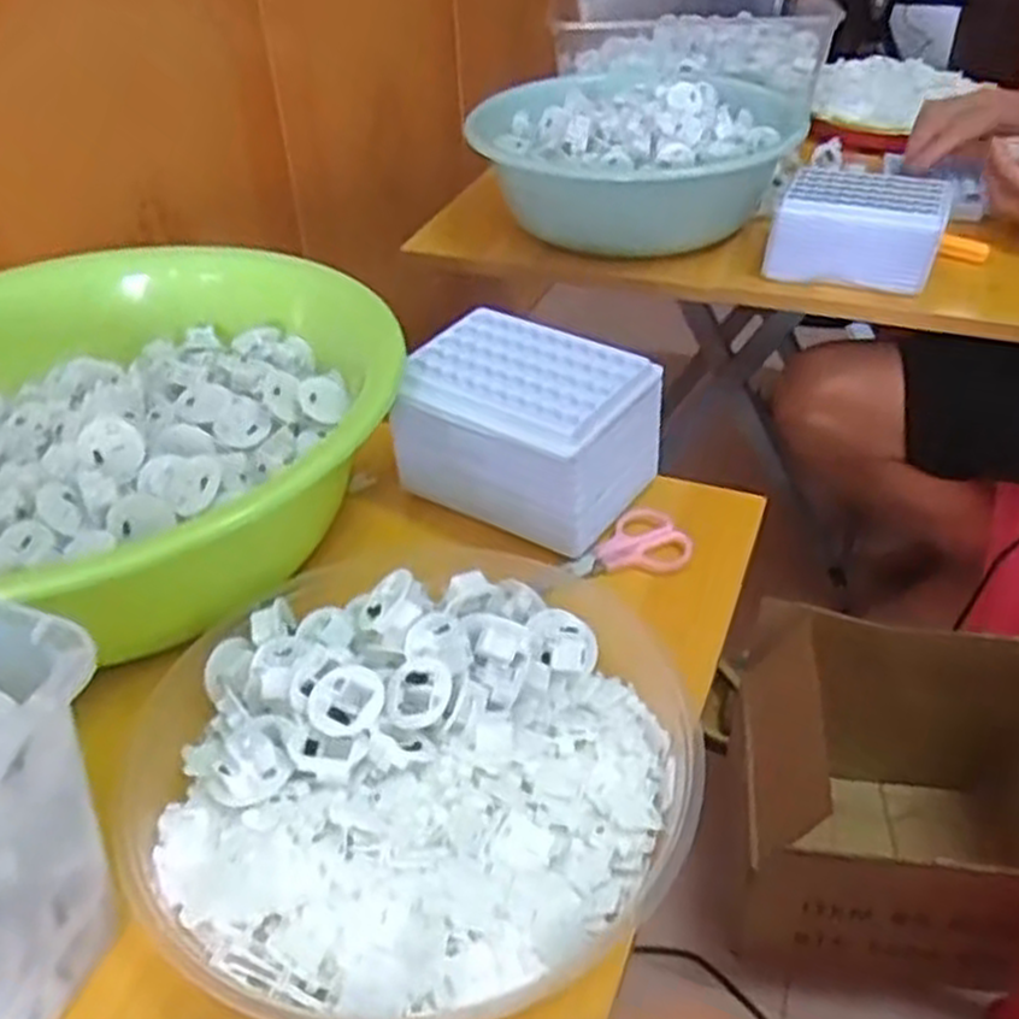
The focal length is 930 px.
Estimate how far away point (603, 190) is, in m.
0.811
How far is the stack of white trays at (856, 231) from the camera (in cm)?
77.2
